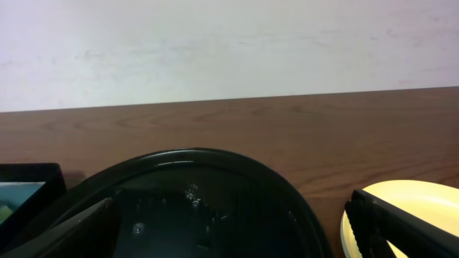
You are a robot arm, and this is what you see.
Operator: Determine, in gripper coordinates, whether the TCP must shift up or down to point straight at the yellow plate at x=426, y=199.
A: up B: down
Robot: B
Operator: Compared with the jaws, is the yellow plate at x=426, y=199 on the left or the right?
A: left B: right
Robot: B
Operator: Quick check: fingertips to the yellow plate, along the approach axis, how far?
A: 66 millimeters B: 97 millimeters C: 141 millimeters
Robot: C
